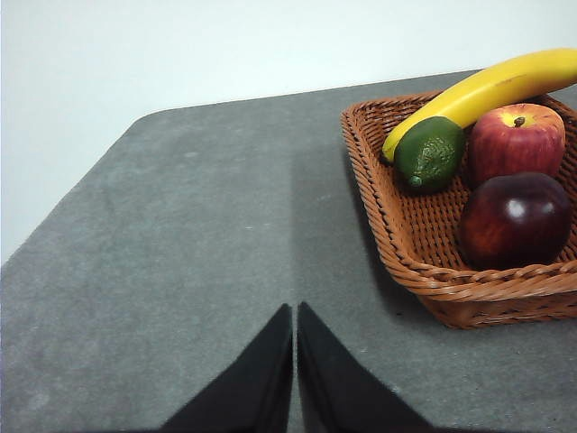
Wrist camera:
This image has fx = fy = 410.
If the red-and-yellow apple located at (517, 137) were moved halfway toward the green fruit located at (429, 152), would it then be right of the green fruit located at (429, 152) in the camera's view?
yes
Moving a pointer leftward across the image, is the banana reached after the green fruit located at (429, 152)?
no
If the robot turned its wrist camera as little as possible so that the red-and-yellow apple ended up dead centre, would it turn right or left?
right
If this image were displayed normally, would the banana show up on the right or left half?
right
